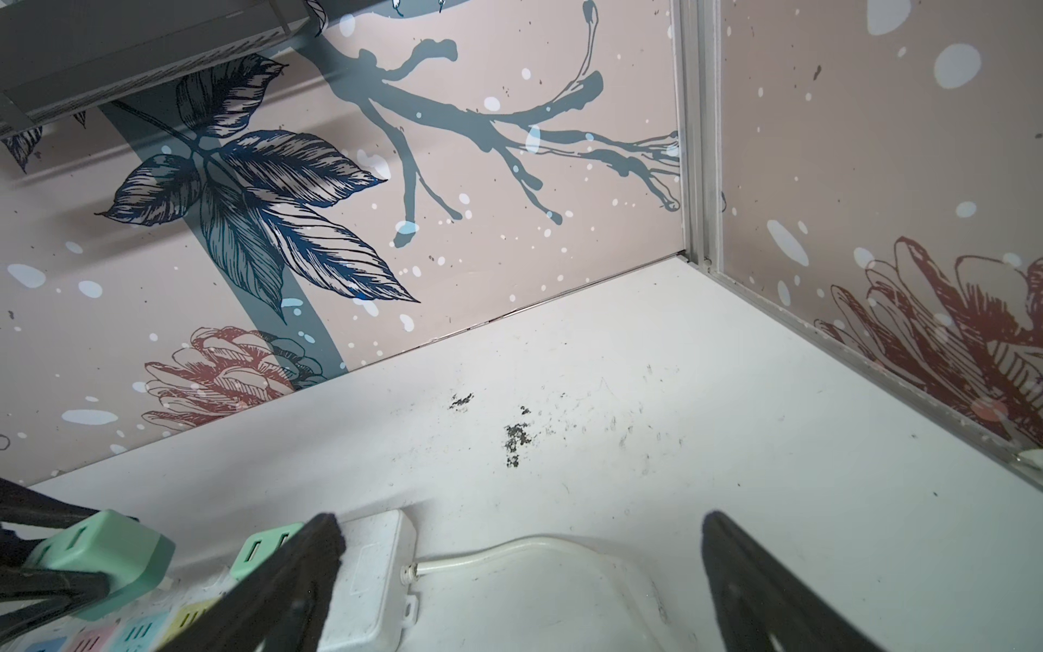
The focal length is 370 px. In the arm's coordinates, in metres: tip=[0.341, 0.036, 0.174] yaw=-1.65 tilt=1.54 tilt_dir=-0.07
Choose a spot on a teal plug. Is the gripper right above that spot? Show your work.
Teal plug: pixel (106, 544)
Spot straight below the gripper: below the image
Error right in the image: about -0.232 m
Error up in the image: about 0.058 m
Image right, in the arm's axes = (cos(yaw), sin(yaw)) = (cos(-1.65), sin(-1.65)) = (-0.079, -0.997)
Image up, in the arm's axes = (-sin(yaw), cos(yaw)) = (0.997, -0.079)
Move = error right * image right + error up * image up = -0.232 * (-0.079, -0.997) + 0.058 * (0.997, -0.079) = (0.076, 0.227) m
New position = tip + move = (0.341, 0.036) + (0.076, 0.227) = (0.417, 0.263) m
Distance to move = sqrt(0.076^2 + 0.227^2) = 0.239 m
Lined up (within 0.02 m)? 0.239 >= 0.02, so no
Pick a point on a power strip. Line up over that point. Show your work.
Power strip: pixel (375, 605)
Spot straight below the gripper: below the image
Error right in the image: about -0.126 m
Error up in the image: about 0.059 m
Image right, in the arm's axes = (cos(yaw), sin(yaw)) = (cos(-1.65), sin(-1.65)) = (-0.079, -0.997)
Image up, in the arm's axes = (-sin(yaw), cos(yaw)) = (0.997, -0.079)
Move = error right * image right + error up * image up = -0.126 * (-0.079, -0.997) + 0.059 * (0.997, -0.079) = (0.069, 0.121) m
New position = tip + move = (0.341, 0.036) + (0.069, 0.121) = (0.410, 0.157) m
Distance to move = sqrt(0.069^2 + 0.121^2) = 0.139 m
Lined up before moving (within 0.02 m)? 0.139 >= 0.02, so no
